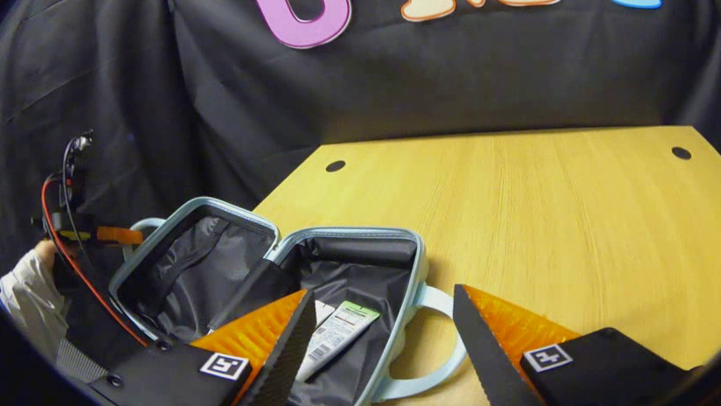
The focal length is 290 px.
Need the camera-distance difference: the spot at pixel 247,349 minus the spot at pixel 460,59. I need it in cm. roughly -38.8 cm
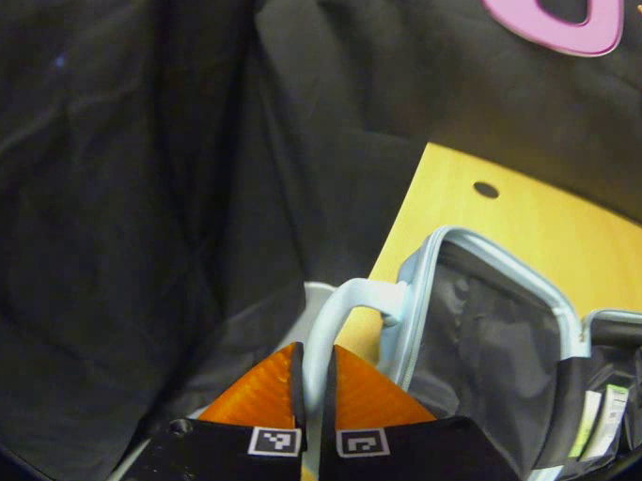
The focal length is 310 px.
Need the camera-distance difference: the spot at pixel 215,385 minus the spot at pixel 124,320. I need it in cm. roughly 23.2 cm
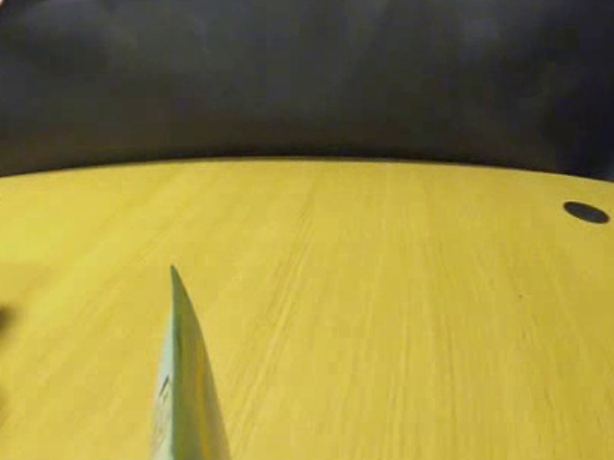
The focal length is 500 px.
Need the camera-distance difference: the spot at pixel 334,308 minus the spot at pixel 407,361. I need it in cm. roughly 5.3 cm
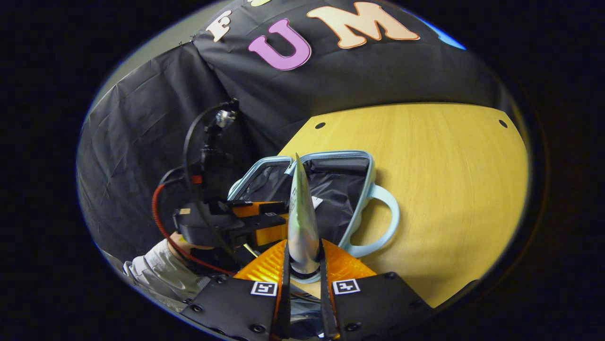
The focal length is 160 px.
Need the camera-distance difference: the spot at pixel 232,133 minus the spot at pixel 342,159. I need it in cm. roughly 47.4 cm
